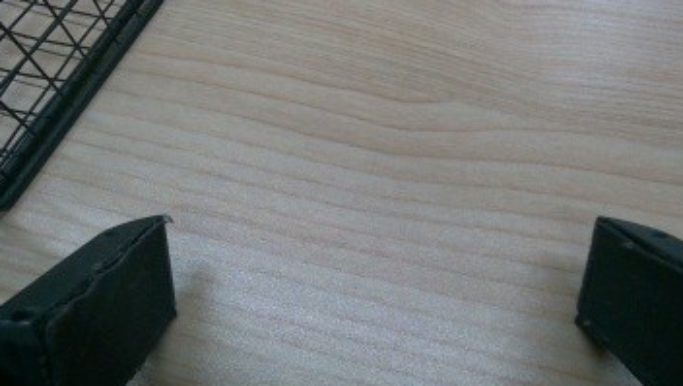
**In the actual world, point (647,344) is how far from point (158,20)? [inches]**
approximately 6.1 inches

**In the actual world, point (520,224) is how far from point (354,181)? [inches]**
approximately 1.7 inches

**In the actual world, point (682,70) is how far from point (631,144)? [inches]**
approximately 1.4 inches

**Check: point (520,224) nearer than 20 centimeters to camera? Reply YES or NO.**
YES

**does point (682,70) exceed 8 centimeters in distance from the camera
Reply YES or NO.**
YES

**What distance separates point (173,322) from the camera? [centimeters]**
approximately 9.4 centimeters

